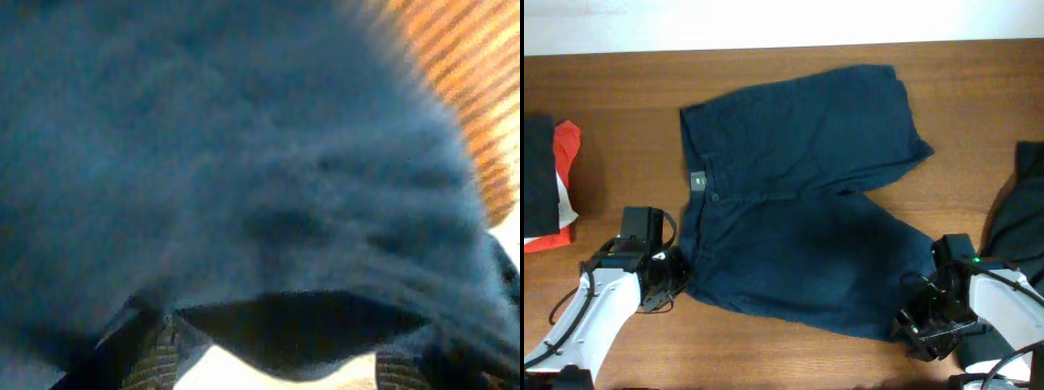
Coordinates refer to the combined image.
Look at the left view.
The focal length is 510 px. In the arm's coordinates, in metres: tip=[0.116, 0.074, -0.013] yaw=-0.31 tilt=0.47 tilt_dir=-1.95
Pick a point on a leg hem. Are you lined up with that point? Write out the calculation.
Leg hem: at (342, 309)
Spot straight below the gripper: (273, 324)
Gap right in the picture ≈ 0.013 m
Gap up in the picture ≈ 0.006 m
Picture right, in the arm's axes = (cos(yaw), sin(yaw)) = (cos(-0.31), sin(-0.31)) = (0.952, -0.305)
Picture up, in the arm's axes = (-sin(yaw), cos(yaw)) = (0.305, 0.952)
Move = gap right × picture right + gap up × picture up = 0.013 × (0.952, -0.305) + 0.006 × (0.305, 0.952) = (0.014, 0.002) m
Goal = tip + move = (0.116, 0.074) + (0.014, 0.002) = (0.130, 0.076) m
Length of the move = √(0.014² + 0.002²) = 0.014 m
Lined up (within 0.02 m)? 0.014 < 0.02, so yes
